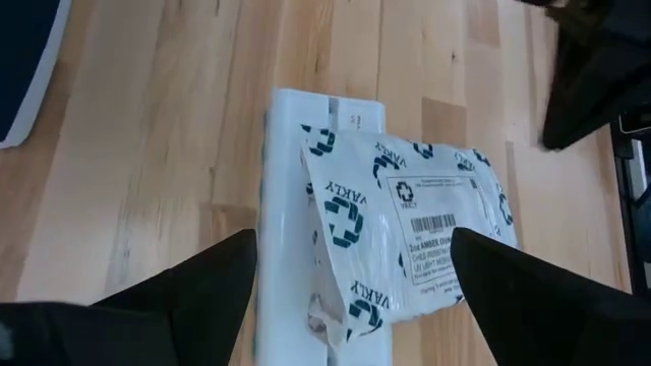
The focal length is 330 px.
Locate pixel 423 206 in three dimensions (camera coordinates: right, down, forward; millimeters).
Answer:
(57, 12, 195)

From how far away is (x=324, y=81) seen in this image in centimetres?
27.7

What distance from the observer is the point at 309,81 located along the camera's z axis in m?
0.27

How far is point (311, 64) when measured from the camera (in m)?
0.28

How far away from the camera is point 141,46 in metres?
0.24

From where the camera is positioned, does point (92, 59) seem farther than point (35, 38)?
Yes

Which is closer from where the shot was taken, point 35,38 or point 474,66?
point 35,38

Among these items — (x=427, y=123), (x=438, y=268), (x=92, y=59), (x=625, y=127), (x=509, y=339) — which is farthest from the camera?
(x=625, y=127)

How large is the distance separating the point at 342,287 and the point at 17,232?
0.659ft

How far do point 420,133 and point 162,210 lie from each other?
217mm

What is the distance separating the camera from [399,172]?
194mm

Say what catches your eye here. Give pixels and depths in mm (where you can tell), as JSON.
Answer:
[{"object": "packet", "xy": [407, 234], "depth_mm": 179}, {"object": "long white tray", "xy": [301, 204]}]

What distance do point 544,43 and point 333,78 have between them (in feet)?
0.86

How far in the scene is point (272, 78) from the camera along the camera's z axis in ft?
0.87

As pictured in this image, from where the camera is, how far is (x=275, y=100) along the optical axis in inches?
9.04

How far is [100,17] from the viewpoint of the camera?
236mm

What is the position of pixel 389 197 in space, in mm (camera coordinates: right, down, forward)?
(34, 6, 181)

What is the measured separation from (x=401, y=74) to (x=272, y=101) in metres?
0.13
